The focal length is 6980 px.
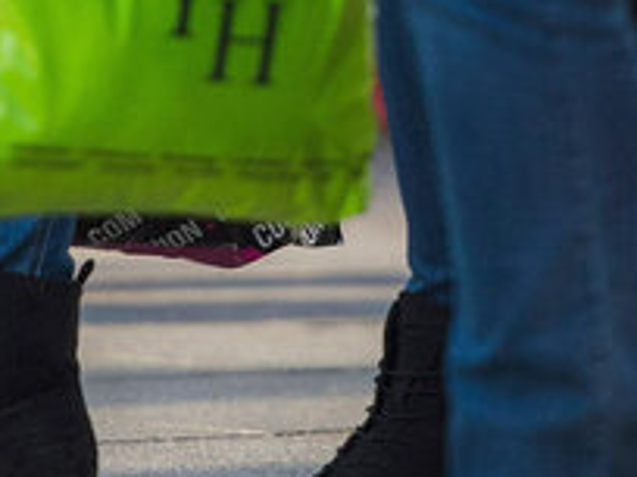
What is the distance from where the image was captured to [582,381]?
5.08 metres

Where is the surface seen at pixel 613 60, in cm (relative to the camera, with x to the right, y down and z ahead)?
(22, -13, 515)

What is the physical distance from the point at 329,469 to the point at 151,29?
1522 millimetres

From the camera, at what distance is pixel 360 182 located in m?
6.11

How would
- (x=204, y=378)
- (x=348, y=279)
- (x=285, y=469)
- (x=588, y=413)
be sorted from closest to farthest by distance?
1. (x=588, y=413)
2. (x=285, y=469)
3. (x=204, y=378)
4. (x=348, y=279)

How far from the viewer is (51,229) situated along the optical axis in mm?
7338

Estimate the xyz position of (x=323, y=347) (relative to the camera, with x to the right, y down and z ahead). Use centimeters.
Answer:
(1, 19, 1181)

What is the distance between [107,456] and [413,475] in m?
1.77

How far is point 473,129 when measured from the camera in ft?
16.9

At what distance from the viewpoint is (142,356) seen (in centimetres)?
1148

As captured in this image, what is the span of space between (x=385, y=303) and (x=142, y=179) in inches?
300

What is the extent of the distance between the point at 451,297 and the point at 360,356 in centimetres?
435

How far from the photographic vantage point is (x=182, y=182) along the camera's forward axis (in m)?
5.93

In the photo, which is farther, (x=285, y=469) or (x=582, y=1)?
(x=285, y=469)

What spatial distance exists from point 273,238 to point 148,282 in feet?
22.2

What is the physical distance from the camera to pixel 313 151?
19.9ft

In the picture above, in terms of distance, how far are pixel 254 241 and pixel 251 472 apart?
122 centimetres

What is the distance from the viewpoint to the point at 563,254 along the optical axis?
5.08m

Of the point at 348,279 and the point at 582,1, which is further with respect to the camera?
the point at 348,279

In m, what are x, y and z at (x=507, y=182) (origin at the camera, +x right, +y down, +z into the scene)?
(0.14, -0.04, 5.11)

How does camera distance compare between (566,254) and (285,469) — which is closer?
(566,254)

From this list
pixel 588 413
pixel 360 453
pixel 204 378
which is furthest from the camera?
pixel 204 378

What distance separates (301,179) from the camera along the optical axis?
605cm
